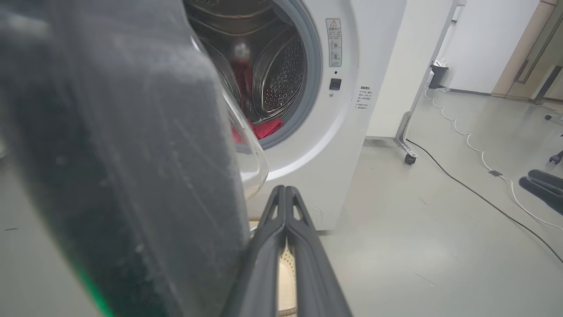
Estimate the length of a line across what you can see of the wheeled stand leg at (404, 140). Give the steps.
Physical size ≈ 22.7 cm
Endpoints: (401, 121), (408, 164)
Apparent size = √((408 - 401)² + (164 - 121)²) = 44 px
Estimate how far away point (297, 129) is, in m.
0.430
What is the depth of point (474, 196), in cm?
87.1
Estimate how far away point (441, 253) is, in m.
0.625
